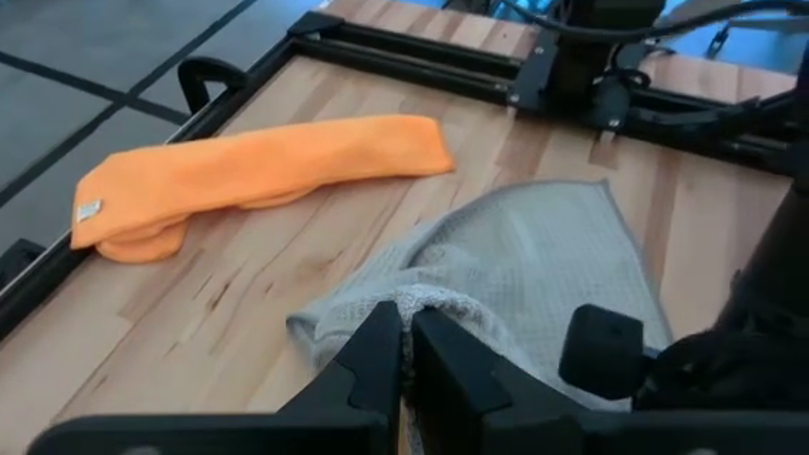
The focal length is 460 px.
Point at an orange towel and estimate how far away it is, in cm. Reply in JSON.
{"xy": [250, 171], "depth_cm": 46.0}
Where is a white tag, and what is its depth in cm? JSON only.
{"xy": [87, 211], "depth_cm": 44.3}
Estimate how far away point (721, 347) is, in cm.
22.5
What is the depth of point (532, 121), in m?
0.528
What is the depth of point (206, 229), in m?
0.457
